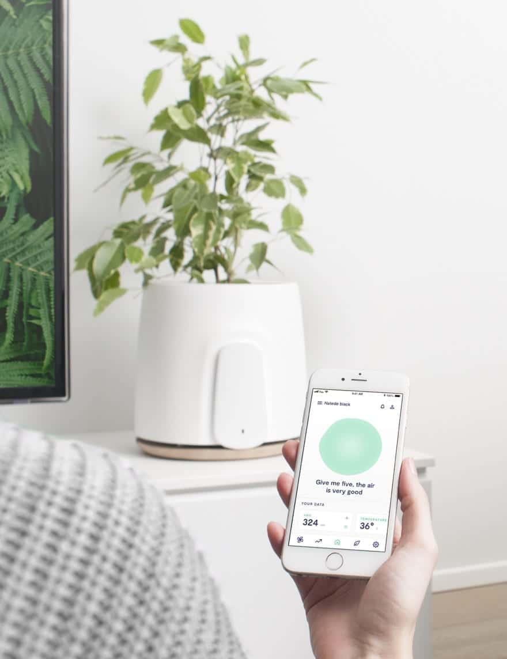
**Please report the distance between the lens and the wooden base of planter seen at column 208, row 451.
1. 3.12 m 2. 1.68 m**
2.

**How much distance separates the camera from the white ceramic planter seen at column 219, row 364?
1. 2.53 m 2. 1.10 m 3. 1.67 m**
3.

**Is distance camera to the potted plant smaller than 1 m?
1. Yes 2. No**
2.

